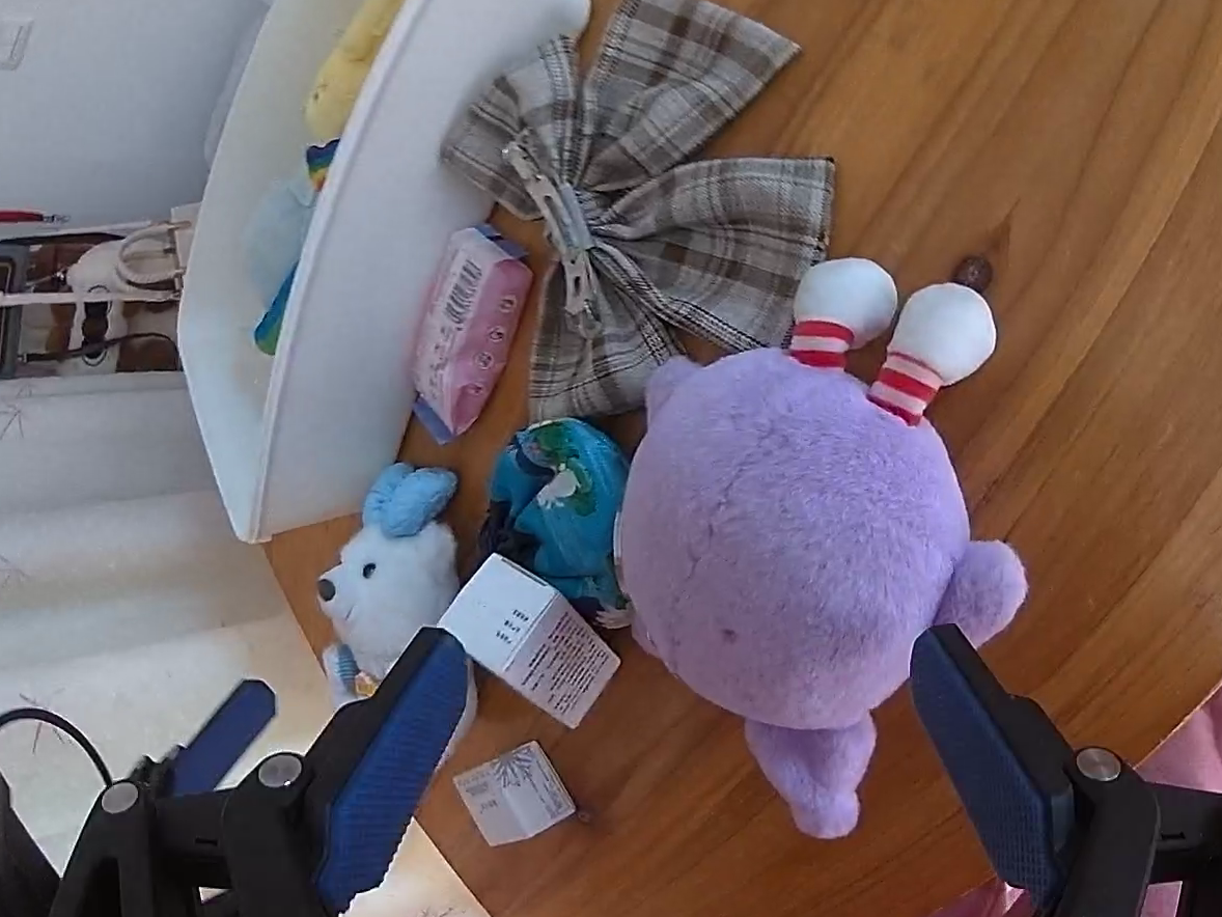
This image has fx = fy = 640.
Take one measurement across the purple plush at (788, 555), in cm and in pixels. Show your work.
Real span ≈ 8.3 cm
Edge pixels: (621, 576), (970, 533)
Span in the image = √((970 - 621)² + (576 - 533)²) = 352 px
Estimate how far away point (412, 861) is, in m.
0.363
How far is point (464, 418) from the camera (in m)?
0.265
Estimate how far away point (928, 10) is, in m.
0.155
